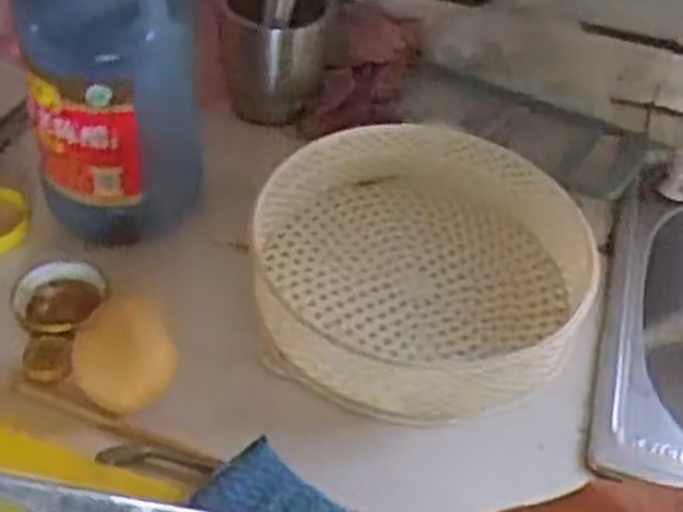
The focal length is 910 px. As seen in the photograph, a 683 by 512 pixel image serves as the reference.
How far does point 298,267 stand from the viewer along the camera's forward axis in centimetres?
68.0

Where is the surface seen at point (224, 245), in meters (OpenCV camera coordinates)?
(-0.093, -0.008, 0.721)

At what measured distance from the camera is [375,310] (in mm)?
660

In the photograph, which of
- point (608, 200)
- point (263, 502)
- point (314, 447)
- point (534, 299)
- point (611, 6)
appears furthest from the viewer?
point (611, 6)

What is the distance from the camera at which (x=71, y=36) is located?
1.901ft

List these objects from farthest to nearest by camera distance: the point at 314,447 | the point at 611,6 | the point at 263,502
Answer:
1. the point at 611,6
2. the point at 314,447
3. the point at 263,502

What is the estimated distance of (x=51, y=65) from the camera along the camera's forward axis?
1.936 feet

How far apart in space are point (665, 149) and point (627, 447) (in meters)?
0.37

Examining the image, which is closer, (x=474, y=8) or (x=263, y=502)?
(x=263, y=502)

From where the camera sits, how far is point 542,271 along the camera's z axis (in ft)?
2.30

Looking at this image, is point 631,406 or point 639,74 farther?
point 639,74

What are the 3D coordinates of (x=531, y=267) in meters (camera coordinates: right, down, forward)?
(0.148, 0.009, 0.704)

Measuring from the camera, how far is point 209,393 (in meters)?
0.62

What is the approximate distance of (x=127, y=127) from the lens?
0.62 m

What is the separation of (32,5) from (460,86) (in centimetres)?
44.2

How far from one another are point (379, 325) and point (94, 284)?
20.7cm

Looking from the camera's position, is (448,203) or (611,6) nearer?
(448,203)

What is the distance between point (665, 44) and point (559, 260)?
12.51 inches

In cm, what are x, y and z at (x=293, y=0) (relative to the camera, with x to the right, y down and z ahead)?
(-4.3, -22.8, 81.0)

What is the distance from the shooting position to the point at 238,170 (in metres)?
0.83

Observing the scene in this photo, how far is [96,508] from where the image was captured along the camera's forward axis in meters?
0.31

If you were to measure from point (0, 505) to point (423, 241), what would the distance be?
1.524 feet

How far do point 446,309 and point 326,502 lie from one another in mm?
199
